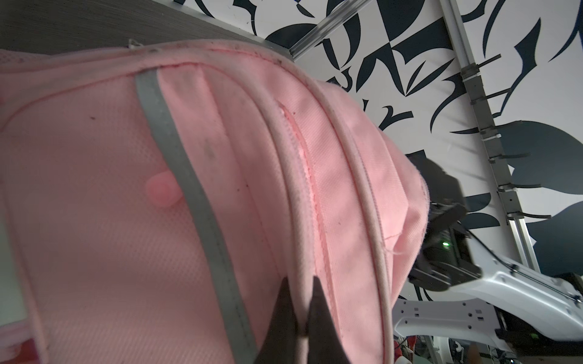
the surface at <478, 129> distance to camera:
55.9 cm.
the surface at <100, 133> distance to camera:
8.3 cm.
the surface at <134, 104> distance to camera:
8.2 cm.
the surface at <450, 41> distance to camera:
54.8 cm.
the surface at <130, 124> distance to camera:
8.2 cm.
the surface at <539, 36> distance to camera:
46.5 cm.
